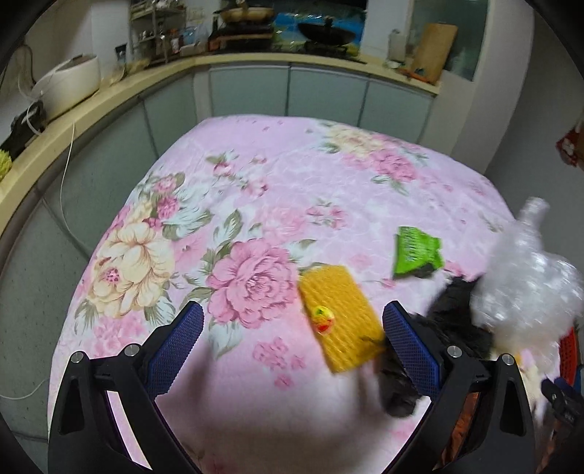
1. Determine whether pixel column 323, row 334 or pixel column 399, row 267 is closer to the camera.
pixel column 323, row 334
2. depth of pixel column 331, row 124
about 35.9 centimetres
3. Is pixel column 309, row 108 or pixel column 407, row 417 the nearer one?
pixel column 407, row 417
